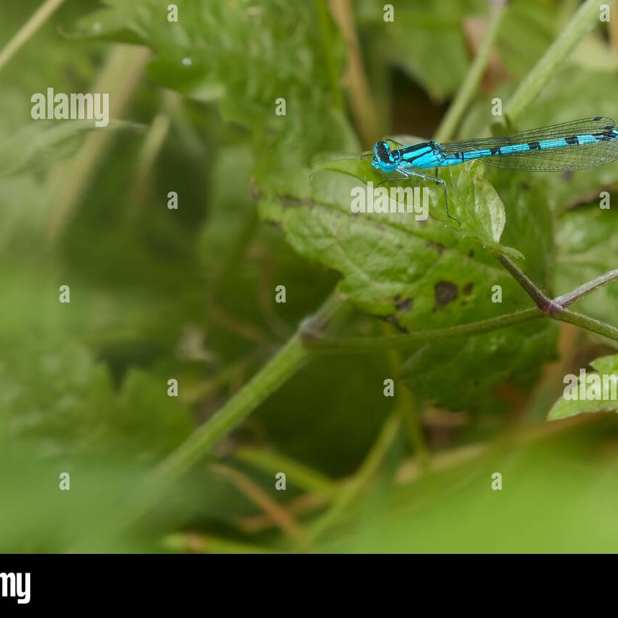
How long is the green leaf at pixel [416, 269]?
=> approximately 3.5 cm
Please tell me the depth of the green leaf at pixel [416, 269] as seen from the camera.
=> approximately 12.8 cm
